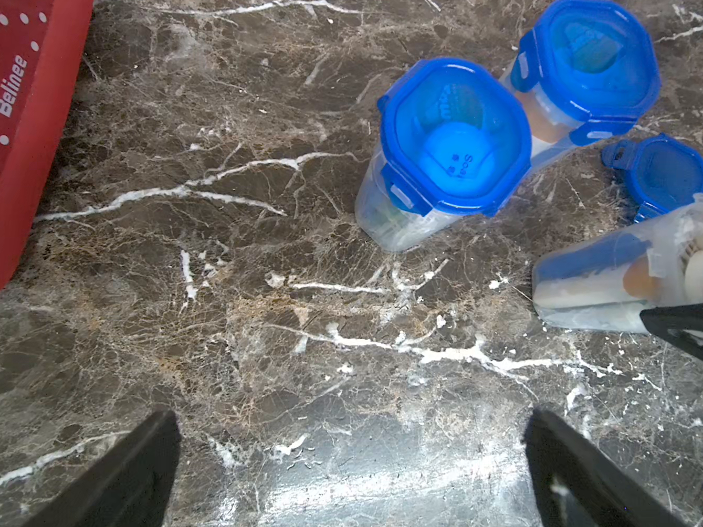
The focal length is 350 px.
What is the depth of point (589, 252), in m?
0.27
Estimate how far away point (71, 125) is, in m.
0.31
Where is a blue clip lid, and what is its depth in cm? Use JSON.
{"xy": [456, 133], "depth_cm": 18.9}
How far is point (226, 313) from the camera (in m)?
0.29
